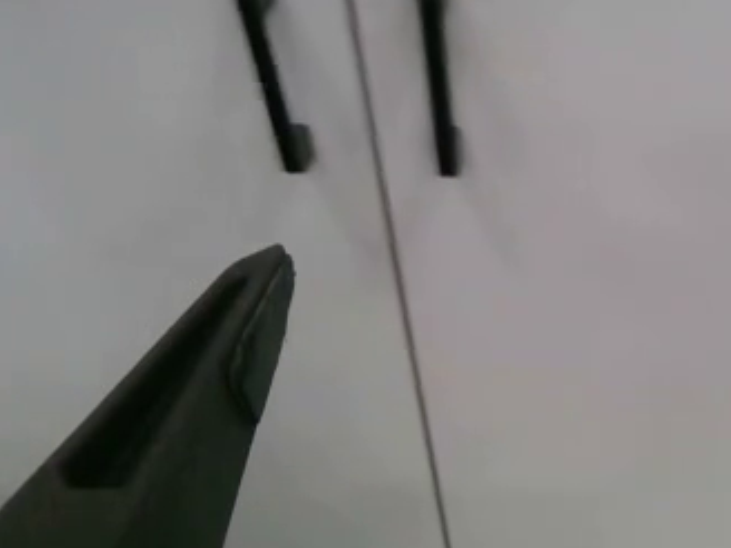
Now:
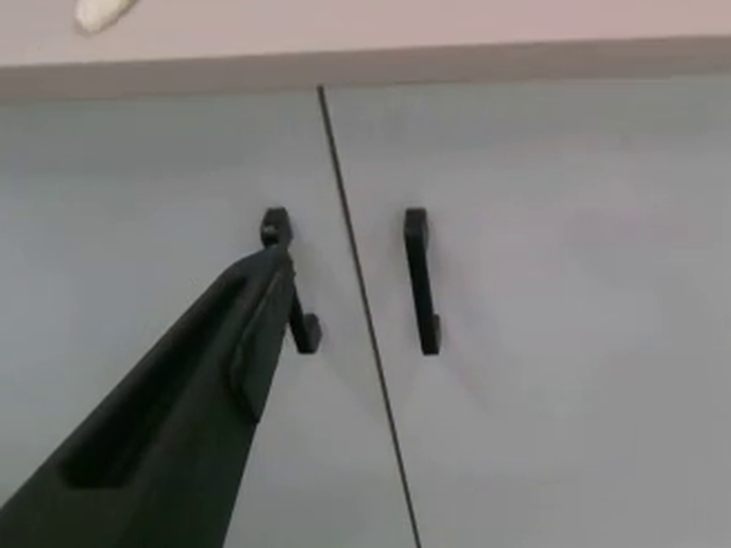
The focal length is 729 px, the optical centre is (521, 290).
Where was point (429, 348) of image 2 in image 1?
[445, 169]
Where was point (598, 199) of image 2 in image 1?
out of view
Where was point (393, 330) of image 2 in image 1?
[402, 148]
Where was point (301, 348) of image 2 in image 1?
[290, 166]
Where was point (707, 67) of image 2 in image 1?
out of view
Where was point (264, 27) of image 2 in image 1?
out of view
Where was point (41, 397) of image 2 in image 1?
out of view
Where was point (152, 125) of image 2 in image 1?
out of view
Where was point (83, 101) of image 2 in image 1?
out of view
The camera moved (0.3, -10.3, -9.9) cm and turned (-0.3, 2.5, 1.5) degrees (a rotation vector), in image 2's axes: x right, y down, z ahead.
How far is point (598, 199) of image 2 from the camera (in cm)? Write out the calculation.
In image 1: out of view, so can't triangulate
Depth ≈ 42.2 cm
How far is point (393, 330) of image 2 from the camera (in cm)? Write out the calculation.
In image 1: (402, 148)
Lens distortion: small
With the camera's turn undone = (402, 148) rotated by (0.3, -2.5, -1.5) degrees = (365, 146)
Disparity in y = 146 − 330 = -184 px
Pixels from centre = 146 − 290 = -144 px
Depth = (focal length × move down − pixels from centre × move ahead) ÷ disparity = (729 × (-10.3) − (-144) × (-9.9)) ÷ (-184) = (-7508.7 − 1425.6) ÷ (-184) = -8934.3 ÷ (-184) = 48.6 cm
